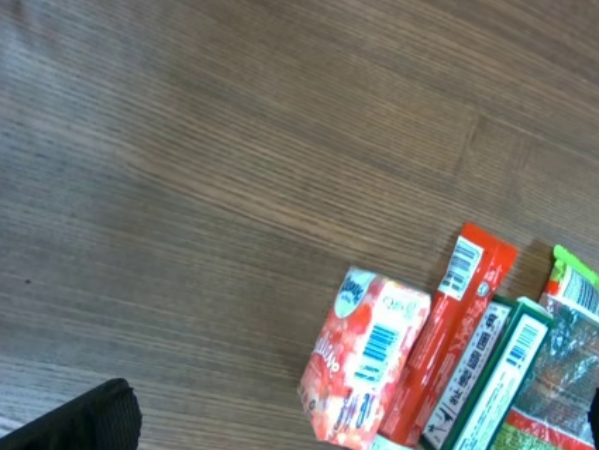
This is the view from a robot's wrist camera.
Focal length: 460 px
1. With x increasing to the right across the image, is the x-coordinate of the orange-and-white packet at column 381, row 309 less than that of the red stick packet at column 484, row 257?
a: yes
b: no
a
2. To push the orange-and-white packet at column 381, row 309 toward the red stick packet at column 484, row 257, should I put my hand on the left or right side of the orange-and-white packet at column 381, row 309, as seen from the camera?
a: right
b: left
b
